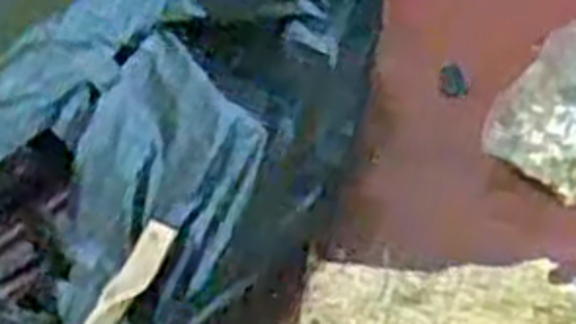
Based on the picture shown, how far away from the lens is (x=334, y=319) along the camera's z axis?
86.0 cm

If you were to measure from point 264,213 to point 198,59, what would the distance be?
0.111 metres

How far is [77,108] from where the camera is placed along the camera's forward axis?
81.8cm

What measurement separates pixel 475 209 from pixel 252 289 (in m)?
0.200

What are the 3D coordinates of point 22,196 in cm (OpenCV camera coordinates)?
(-15.9, 2.0, 80.9)

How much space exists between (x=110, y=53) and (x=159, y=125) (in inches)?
2.91

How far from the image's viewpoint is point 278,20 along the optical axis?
0.857 m

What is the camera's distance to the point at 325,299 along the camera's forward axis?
873 mm

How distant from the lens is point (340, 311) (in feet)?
2.834

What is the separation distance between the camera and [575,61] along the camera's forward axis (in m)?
0.992

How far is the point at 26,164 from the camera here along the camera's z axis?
2.662 ft

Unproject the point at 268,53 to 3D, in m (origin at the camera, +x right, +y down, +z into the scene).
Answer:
(-0.013, -0.072, 0.874)

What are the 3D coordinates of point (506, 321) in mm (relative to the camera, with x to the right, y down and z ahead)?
(142, 103, 850)

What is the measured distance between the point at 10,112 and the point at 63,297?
0.130 metres

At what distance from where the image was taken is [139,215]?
77.4 cm

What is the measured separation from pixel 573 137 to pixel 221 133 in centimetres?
27.2

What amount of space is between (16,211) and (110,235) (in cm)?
7.4

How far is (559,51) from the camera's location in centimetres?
99.1
